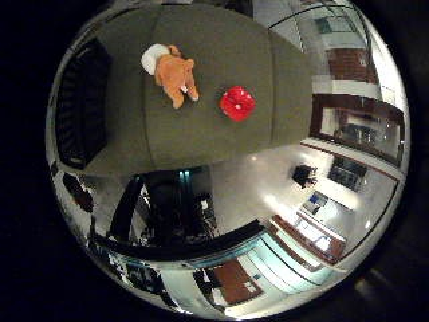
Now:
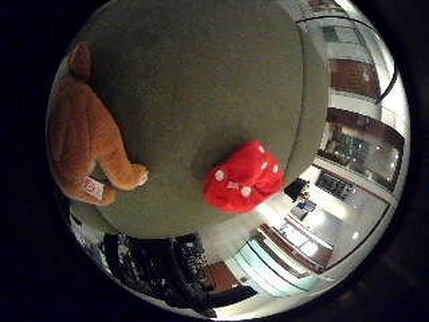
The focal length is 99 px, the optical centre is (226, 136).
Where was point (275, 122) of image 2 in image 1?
[254, 86]
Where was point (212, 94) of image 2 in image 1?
[222, 72]
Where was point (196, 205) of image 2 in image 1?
[215, 125]
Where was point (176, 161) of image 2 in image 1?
[209, 95]
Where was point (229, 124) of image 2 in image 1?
[230, 83]
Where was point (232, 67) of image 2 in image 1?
[229, 62]
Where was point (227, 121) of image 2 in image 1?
[228, 82]
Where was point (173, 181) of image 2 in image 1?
[207, 105]
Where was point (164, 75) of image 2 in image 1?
[206, 65]
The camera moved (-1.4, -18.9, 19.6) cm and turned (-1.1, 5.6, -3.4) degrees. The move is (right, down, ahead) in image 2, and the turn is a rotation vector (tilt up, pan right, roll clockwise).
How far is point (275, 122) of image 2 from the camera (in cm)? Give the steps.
In image 1: (254, 86)
Lens distortion: too large to triangulate
Estimated depth ≈ 20.7 cm
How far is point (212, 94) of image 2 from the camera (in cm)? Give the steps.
In image 1: (222, 72)
Lens distortion: too large to triangulate
Estimated depth ≈ 12.6 cm
